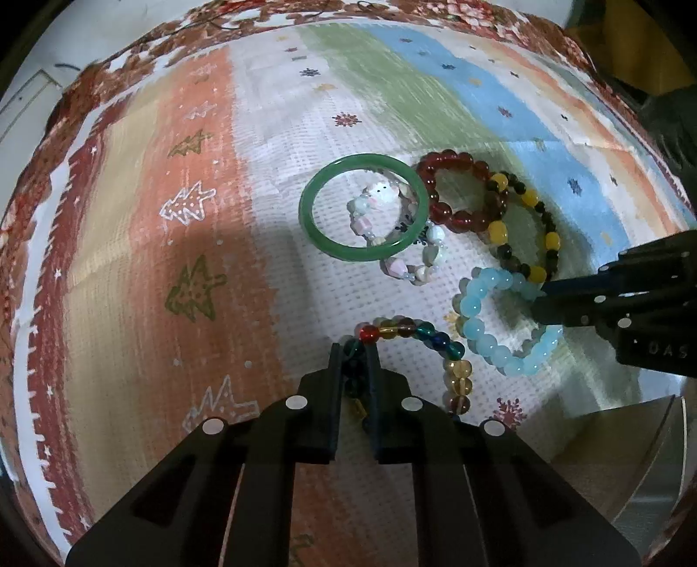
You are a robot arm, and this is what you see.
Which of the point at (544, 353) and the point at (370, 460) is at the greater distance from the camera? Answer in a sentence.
My answer is the point at (544, 353).

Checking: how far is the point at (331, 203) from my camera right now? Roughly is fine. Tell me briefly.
Maybe 154 millimetres.

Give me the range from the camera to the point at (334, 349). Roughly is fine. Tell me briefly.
About 115 millimetres from the camera.

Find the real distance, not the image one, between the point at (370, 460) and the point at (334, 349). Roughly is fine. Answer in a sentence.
I'd say 54 millimetres.

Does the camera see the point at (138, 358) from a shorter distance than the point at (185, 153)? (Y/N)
Y.

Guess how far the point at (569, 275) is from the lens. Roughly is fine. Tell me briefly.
Looks like 145 millimetres.

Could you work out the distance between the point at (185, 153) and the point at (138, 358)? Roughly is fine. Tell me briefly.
Roughly 163 millimetres.

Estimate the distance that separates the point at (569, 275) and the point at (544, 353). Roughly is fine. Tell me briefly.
About 67 millimetres apart.

